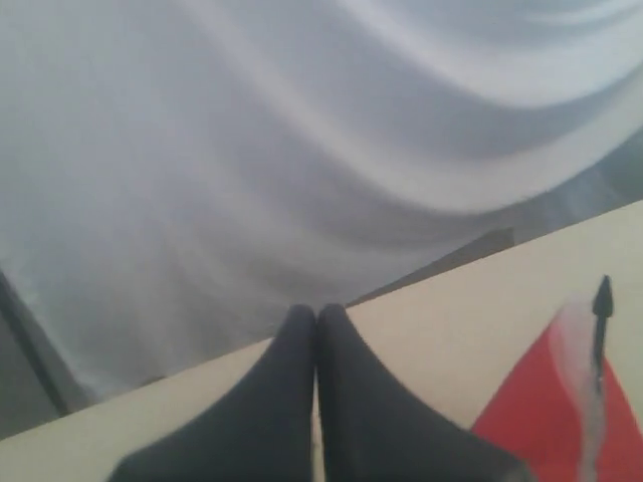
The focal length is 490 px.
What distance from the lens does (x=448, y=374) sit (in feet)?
2.042

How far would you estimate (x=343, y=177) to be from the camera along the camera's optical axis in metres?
1.188

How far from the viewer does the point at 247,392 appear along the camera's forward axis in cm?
7.5

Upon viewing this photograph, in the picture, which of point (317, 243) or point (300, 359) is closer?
point (300, 359)

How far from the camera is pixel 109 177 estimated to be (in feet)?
3.073

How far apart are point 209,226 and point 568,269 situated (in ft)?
2.292

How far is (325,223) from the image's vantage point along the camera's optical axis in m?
1.223

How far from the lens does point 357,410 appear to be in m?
0.069

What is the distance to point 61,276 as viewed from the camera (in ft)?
3.157

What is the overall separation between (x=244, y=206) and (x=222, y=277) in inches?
7.16

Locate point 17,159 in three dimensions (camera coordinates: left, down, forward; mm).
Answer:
(517, -102, 855)

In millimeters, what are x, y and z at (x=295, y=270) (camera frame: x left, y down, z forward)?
(61, 131, 1246)

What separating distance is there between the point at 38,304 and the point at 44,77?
1.415 feet

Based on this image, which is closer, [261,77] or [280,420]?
[280,420]

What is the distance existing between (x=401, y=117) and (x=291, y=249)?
1.371 feet

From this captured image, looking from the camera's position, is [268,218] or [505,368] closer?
[505,368]

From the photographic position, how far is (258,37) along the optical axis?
96.4cm
